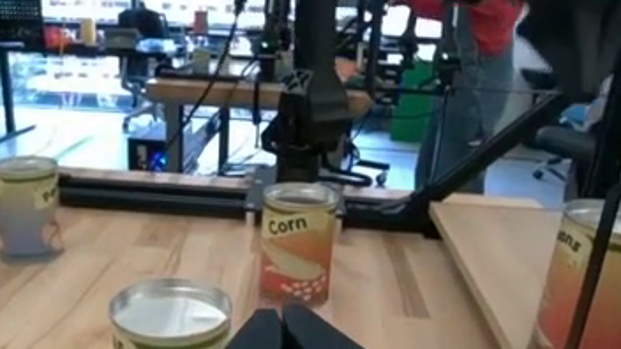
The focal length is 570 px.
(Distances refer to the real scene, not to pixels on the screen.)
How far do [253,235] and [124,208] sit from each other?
0.183m

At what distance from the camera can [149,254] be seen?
593 millimetres

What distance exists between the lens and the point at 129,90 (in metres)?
3.926

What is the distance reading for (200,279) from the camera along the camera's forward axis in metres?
0.549

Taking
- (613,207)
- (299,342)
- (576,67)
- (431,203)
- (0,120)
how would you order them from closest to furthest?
1. (299,342)
2. (613,207)
3. (576,67)
4. (431,203)
5. (0,120)

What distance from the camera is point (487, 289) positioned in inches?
19.08

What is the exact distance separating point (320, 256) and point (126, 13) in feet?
11.807

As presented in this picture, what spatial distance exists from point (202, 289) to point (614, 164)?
56.1 cm

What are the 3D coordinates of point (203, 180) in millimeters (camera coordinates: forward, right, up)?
(823, -157, -9)

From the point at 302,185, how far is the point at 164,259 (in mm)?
174

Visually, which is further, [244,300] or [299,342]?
[244,300]

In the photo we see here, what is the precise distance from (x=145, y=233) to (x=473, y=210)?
0.378 m

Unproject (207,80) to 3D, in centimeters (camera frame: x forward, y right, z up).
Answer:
(202.9, -37.0, 33.1)

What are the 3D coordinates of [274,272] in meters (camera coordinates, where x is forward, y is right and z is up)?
(0.507, -0.033, -0.088)

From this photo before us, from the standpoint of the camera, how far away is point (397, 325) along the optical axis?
50.0cm

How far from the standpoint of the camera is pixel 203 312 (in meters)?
0.301

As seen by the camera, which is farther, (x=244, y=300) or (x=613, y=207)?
(x=244, y=300)

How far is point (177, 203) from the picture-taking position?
721mm

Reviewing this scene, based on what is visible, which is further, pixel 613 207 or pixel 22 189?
pixel 22 189

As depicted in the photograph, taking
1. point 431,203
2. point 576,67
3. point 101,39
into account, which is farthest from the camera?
point 101,39

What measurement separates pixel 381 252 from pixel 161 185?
1.040ft

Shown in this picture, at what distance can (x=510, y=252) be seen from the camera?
1.867 feet

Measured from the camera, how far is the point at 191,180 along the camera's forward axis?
2.696 ft
